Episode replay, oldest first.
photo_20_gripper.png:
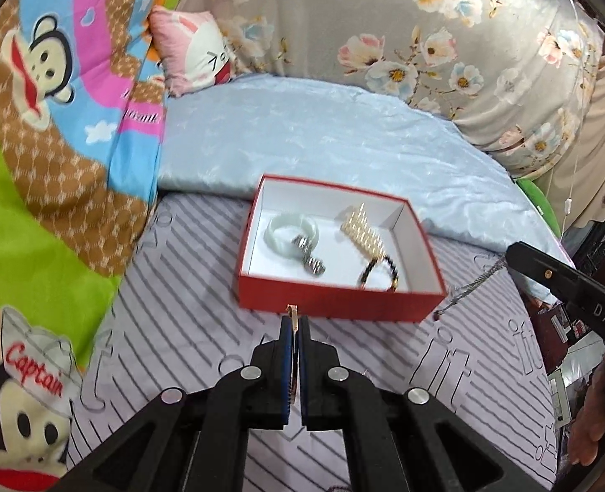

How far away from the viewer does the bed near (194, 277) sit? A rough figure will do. around 29 cm
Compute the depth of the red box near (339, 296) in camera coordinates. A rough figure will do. around 25 cm
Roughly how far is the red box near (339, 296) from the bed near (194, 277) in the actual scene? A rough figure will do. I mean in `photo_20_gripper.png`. around 17 cm
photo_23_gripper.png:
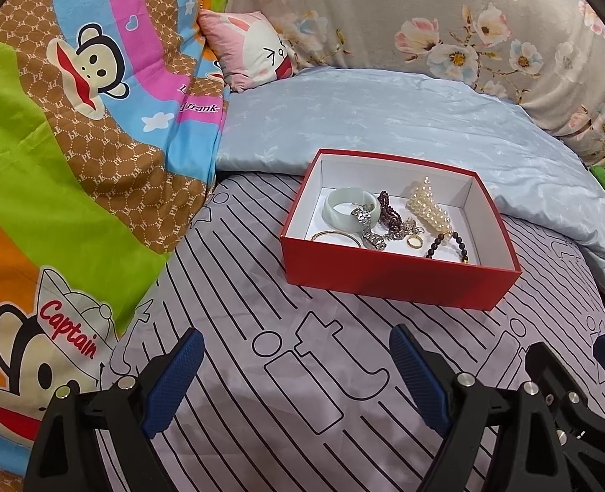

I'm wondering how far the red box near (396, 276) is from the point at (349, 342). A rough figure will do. around 7 cm
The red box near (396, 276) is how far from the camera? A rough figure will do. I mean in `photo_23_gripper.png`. around 21 cm
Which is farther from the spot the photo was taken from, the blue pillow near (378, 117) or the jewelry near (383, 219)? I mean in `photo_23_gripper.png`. the blue pillow
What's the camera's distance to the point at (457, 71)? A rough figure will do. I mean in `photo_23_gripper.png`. around 73 cm
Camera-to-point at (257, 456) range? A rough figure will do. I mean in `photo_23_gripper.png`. around 15 cm
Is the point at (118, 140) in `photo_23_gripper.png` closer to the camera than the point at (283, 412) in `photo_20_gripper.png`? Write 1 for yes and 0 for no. 0
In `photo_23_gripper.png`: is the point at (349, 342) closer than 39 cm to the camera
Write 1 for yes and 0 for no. 1
